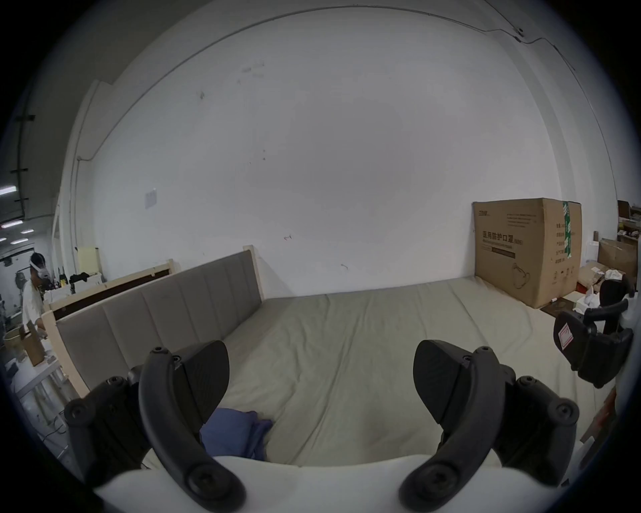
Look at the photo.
the point at (322, 300) camera distance ... 43.1 in
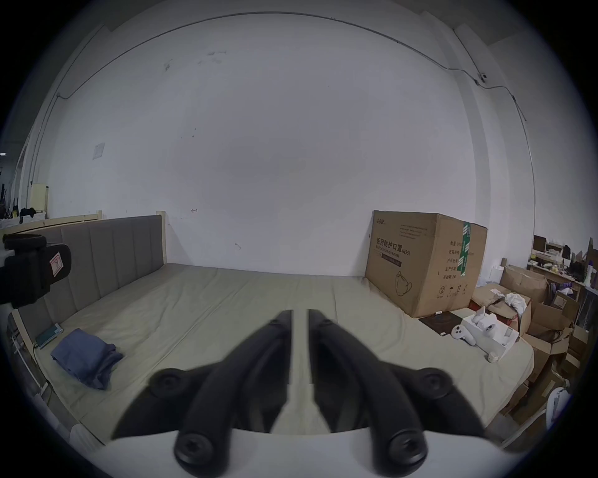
the point at (405, 152) camera distance ... 44.2 in
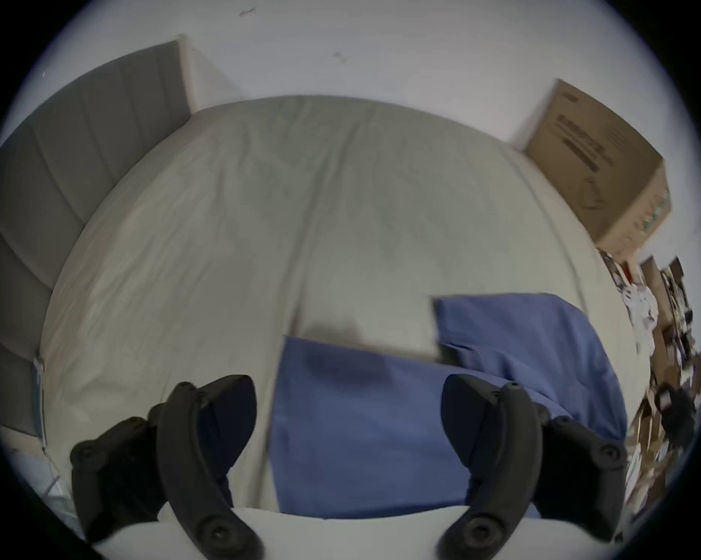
the point at (451, 260) camera distance ... 9.5 in
